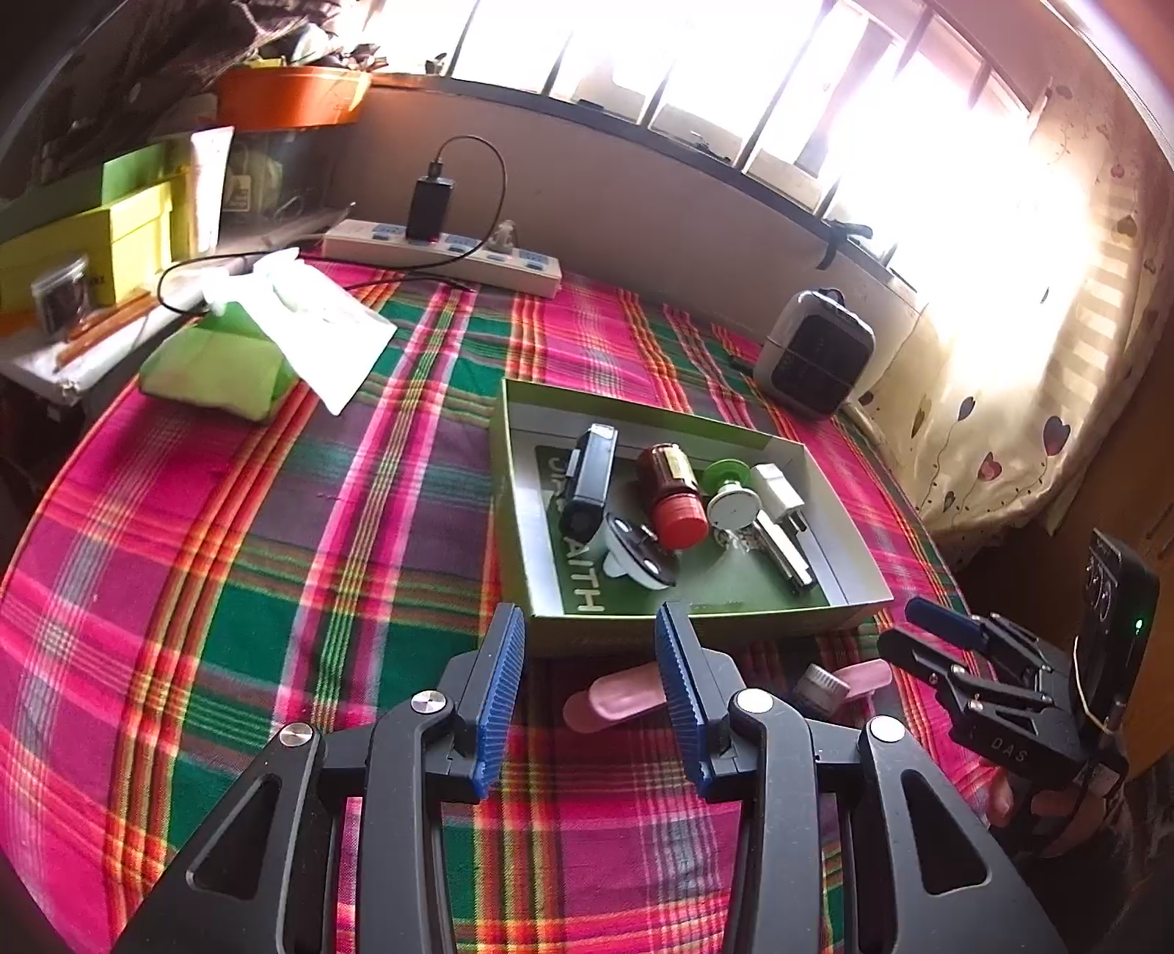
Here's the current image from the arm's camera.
Seen from the camera, does reaching the white charger from its right put the hand between the green tissue pack and the white charger?
Answer: no
From the camera's own point of view, is the white charger toward its left or right?
Answer: right
If my eyes are on the white power strip and I'm where the camera is, should I glance left or right to spot the green tissue pack?
Answer: left
To make the white power strip's bounding box enclose the silver bar as well, do you extend it on the right or left side?
Answer: right
With pixel rows counted downward from the top edge, which has the smaller row number, the green tissue pack or the round blue-grey disc?
Answer: the green tissue pack
